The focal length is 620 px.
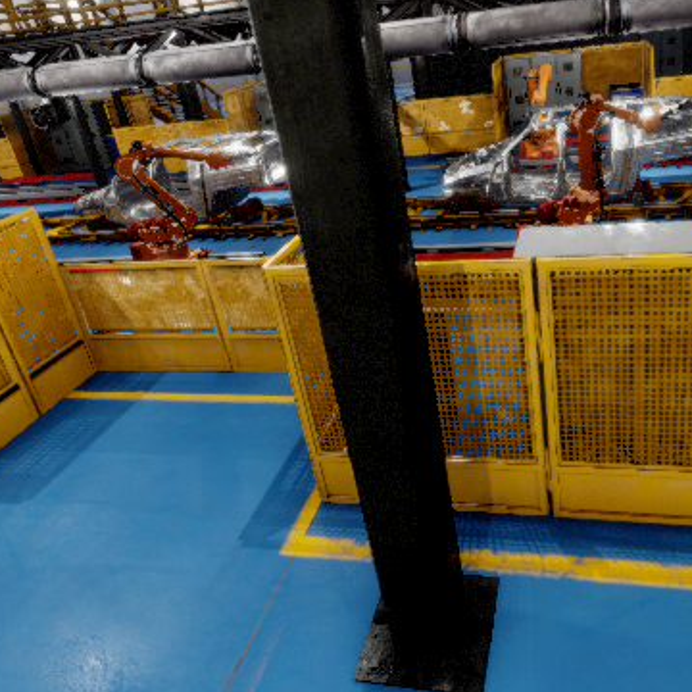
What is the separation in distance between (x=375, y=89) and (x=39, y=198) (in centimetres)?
1829

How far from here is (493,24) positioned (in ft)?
24.5

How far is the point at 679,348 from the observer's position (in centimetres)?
388

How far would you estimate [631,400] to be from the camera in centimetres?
438

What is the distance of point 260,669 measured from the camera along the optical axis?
4.54 meters

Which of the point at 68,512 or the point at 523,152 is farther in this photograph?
the point at 523,152

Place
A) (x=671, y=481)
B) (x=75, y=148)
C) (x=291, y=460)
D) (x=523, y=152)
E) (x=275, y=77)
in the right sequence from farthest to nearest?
(x=75, y=148)
(x=523, y=152)
(x=291, y=460)
(x=671, y=481)
(x=275, y=77)

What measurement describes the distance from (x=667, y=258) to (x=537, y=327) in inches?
39.1

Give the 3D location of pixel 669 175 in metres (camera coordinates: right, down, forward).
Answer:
(6.75, -3.54, 11.58)

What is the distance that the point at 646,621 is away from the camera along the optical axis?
13.3 feet

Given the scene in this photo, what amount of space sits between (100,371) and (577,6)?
7820 mm

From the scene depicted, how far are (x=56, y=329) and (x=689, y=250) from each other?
730cm

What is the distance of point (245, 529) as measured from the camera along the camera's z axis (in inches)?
224

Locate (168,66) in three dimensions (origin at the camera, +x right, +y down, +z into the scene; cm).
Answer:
(-265, -430, 944)

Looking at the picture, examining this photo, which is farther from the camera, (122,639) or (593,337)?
(122,639)

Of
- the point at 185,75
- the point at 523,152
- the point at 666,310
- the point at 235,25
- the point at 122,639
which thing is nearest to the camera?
the point at 666,310

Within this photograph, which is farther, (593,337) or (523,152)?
(523,152)

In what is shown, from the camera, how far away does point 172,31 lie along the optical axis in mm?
9685

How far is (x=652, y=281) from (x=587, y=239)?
0.62 m

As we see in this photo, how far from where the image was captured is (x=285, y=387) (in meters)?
7.53

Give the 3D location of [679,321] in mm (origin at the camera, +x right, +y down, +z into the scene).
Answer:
(2211, -156, 3785)

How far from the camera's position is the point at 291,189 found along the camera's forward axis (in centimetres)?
282

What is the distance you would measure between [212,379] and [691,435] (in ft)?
18.3
